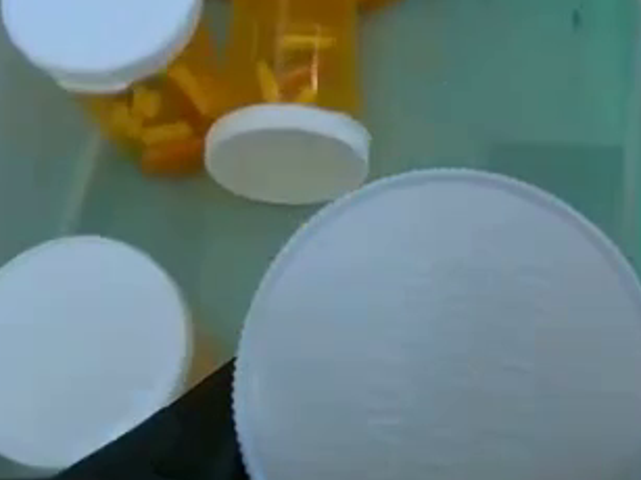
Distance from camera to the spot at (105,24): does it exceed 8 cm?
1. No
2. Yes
2
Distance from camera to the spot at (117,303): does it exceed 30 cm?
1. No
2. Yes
1
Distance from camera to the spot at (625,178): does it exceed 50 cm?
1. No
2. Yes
1
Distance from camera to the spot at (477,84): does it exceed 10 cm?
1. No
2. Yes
2
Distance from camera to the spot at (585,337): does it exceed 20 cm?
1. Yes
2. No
2
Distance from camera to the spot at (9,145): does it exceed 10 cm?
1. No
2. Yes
2
